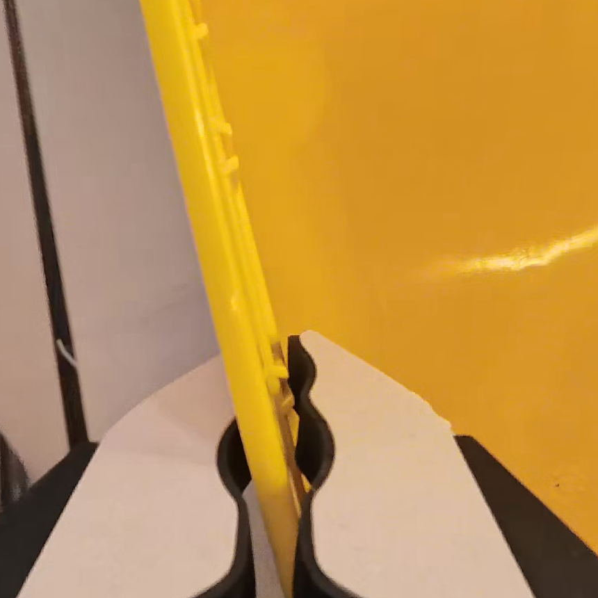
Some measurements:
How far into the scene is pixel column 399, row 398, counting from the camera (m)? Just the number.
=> 0.103
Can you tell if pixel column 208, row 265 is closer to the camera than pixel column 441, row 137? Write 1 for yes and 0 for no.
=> 1
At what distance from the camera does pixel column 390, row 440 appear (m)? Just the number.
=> 0.091
